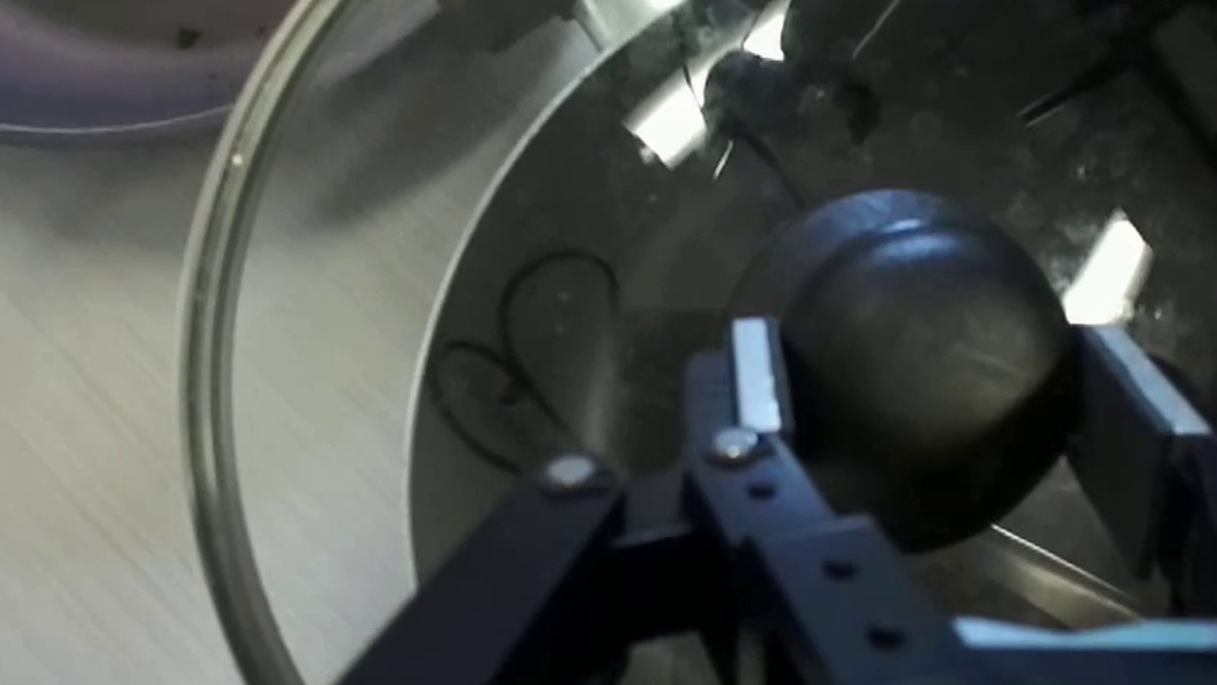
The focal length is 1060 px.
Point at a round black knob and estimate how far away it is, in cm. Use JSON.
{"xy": [908, 297], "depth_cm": 15.7}
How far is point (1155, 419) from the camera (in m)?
0.137
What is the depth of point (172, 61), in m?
0.338
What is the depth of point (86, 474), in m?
0.331
